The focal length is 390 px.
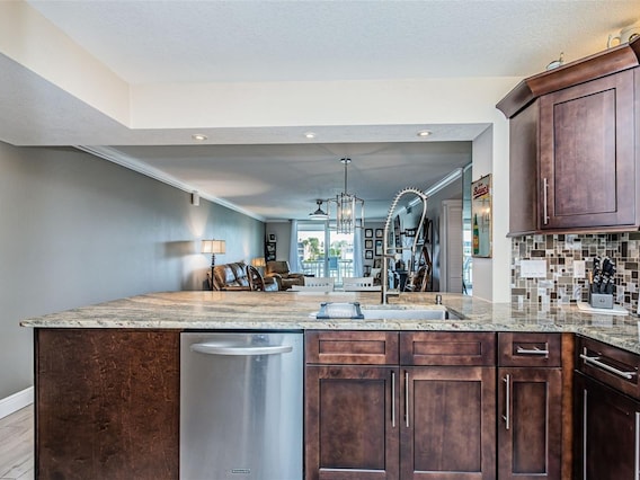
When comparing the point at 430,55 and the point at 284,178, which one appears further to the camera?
the point at 284,178

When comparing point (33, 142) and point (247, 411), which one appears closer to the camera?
point (247, 411)

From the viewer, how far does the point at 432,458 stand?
1.80 m

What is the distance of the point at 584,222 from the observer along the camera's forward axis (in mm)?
1900

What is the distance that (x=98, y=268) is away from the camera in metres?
3.99

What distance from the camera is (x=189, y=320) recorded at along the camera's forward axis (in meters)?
1.90

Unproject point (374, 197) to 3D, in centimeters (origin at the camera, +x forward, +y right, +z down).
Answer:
(758, 109, -84)

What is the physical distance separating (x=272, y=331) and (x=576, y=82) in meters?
1.97

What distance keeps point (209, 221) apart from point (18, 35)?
5.69 meters

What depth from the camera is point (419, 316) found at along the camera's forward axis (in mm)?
2283

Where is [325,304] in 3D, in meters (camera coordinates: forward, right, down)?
(2.24, 0.03, 0.38)

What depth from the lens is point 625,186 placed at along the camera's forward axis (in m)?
1.77

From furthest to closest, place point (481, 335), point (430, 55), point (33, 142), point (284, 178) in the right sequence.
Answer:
point (284, 178) → point (33, 142) → point (430, 55) → point (481, 335)

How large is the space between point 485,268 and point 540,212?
26.4 inches

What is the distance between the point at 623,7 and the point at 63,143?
365 cm

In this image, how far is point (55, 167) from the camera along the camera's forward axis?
138 inches

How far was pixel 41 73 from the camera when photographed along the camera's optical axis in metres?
1.95

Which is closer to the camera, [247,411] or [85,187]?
[247,411]

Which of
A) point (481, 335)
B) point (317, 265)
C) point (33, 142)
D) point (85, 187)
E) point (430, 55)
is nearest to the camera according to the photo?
point (481, 335)

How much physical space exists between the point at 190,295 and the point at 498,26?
2.54m

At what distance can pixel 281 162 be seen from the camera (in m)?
4.79

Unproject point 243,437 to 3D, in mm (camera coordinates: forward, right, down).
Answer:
(1880, -367, 958)

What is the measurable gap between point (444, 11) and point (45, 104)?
2.24 m
